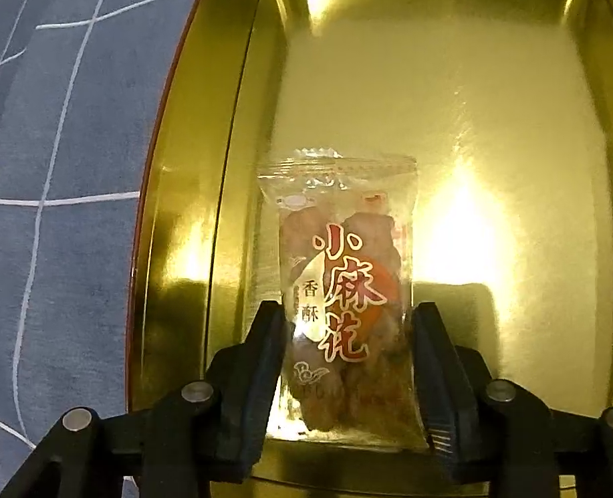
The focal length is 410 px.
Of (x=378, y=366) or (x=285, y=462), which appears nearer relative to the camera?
(x=378, y=366)

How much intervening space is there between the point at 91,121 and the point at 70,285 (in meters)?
0.085

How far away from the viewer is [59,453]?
6.2 cm

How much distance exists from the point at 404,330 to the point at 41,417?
174 millimetres

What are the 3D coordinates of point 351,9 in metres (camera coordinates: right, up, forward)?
(0.018, 0.107, 0.162)

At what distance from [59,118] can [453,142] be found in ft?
0.681

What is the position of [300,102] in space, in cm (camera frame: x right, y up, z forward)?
(-0.3, 5.8, 15.8)

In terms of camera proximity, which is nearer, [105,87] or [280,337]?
[280,337]

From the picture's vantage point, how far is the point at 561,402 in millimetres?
115

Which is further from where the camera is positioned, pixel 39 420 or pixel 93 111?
pixel 93 111

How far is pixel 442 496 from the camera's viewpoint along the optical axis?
0.118 meters

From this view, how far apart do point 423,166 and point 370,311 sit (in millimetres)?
58

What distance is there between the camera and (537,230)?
0.127 meters

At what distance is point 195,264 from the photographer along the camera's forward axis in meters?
0.136

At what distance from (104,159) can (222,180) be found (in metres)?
0.076

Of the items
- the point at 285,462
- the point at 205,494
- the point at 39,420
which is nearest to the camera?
the point at 205,494

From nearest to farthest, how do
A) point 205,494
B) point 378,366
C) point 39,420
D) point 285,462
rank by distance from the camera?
point 205,494, point 378,366, point 285,462, point 39,420

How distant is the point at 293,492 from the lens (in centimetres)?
13.0

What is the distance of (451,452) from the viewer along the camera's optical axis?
6.9 cm

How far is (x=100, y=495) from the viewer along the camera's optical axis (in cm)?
6.1

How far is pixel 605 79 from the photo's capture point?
127 mm

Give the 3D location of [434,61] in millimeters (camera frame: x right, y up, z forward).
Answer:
(51, 75, 148)

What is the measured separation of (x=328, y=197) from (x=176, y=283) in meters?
0.056
